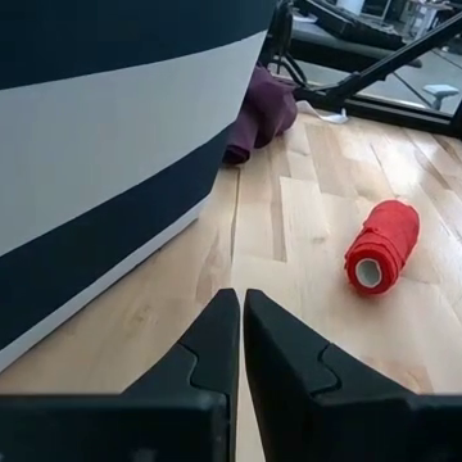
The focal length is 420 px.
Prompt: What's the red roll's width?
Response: 4.0 cm

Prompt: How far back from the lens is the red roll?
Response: 30.7 cm

